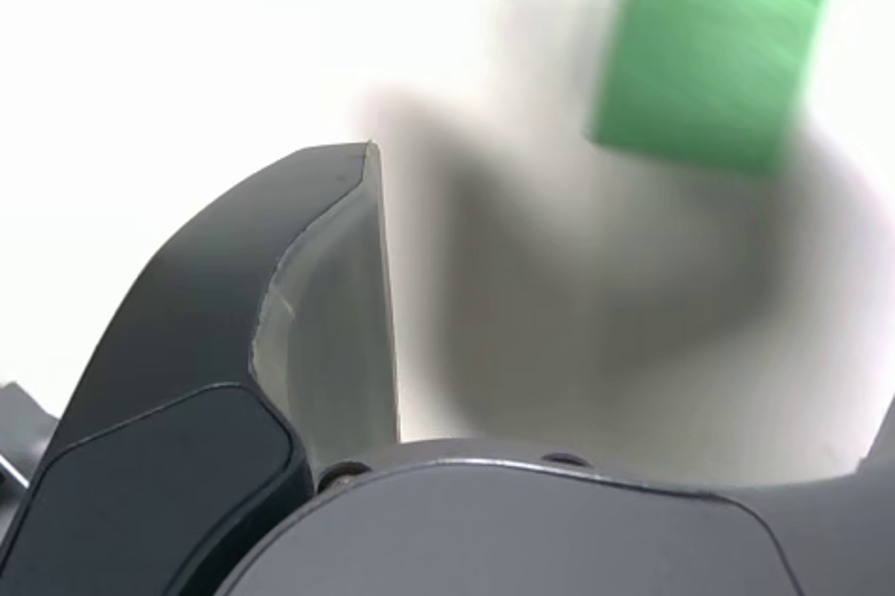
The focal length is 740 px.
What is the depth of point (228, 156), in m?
0.24
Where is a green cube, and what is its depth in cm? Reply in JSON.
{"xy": [706, 62], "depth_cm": 15.1}
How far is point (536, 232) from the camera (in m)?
0.22
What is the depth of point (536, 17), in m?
0.20
